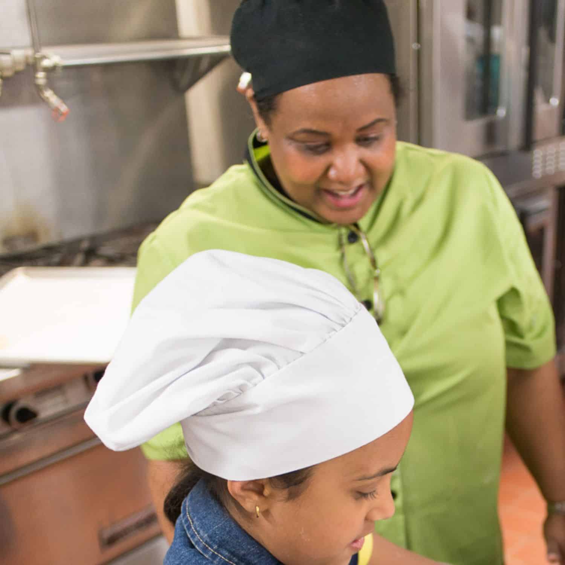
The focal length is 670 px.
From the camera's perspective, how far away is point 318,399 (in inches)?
26.0

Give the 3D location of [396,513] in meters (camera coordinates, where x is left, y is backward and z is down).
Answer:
(-0.18, -1.08, 0.37)

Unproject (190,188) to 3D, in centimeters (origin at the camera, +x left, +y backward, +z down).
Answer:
(30, -220, -31)

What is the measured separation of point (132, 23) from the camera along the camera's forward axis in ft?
6.30

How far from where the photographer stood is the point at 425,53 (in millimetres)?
1705

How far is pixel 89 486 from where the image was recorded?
1531 millimetres

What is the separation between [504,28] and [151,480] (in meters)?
1.64

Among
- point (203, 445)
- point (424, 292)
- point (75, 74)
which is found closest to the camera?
point (203, 445)

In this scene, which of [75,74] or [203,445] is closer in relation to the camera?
[203,445]

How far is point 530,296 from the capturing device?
1103mm

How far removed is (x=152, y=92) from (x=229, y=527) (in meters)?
1.62

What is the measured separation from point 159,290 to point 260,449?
0.62 ft

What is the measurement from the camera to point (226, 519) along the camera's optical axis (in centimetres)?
77

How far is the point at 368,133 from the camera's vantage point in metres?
0.93

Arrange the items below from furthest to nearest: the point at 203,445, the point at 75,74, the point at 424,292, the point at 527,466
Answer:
the point at 75,74 → the point at 527,466 → the point at 424,292 → the point at 203,445

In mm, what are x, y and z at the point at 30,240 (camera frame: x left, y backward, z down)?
(742, -1981, -124)

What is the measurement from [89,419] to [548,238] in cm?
214

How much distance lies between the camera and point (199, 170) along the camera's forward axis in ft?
7.02

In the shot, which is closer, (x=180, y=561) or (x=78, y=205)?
(x=180, y=561)

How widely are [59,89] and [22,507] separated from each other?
45.3 inches

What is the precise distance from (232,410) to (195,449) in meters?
0.10

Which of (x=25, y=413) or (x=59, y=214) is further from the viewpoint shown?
(x=59, y=214)

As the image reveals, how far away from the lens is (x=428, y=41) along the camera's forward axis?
1.69 metres
